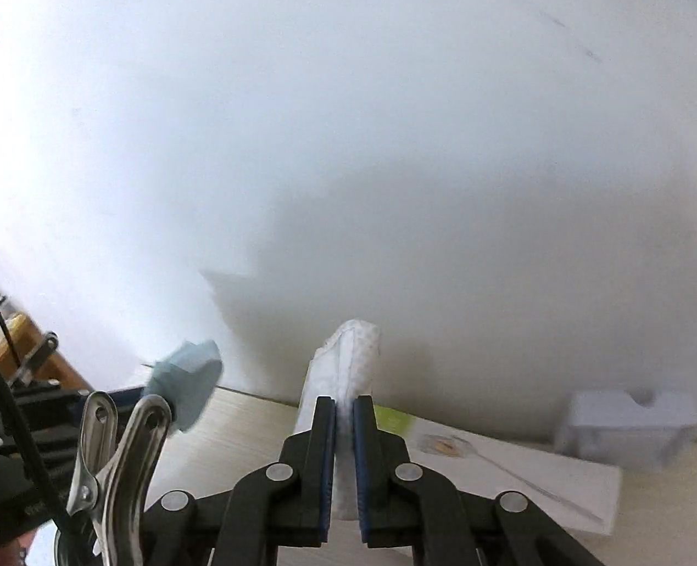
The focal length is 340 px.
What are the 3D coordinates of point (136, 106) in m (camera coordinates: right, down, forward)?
(-0.164, -0.145, 0.200)

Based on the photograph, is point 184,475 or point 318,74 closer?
point 318,74

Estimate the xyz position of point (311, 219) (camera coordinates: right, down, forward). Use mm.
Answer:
(-25, -43, 221)

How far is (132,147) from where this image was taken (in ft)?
0.725

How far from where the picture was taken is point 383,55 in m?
0.149

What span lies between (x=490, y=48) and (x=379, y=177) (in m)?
0.101

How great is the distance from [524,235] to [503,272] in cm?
2.9

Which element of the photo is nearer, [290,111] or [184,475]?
[290,111]

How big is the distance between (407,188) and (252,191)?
104 mm

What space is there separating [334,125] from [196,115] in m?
0.099

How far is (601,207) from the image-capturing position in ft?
0.502

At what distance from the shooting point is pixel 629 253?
0.158 m

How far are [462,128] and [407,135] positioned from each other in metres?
0.030

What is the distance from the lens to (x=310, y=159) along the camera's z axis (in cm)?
19.7

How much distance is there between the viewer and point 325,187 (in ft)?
0.675

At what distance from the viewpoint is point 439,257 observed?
21.1cm

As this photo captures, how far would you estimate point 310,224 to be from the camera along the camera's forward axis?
0.224 metres

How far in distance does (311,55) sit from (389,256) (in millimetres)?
136

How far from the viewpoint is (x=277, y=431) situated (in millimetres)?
309

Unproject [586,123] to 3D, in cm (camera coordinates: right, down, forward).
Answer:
(12.4, -8.8, 13.0)

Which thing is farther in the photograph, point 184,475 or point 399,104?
point 184,475
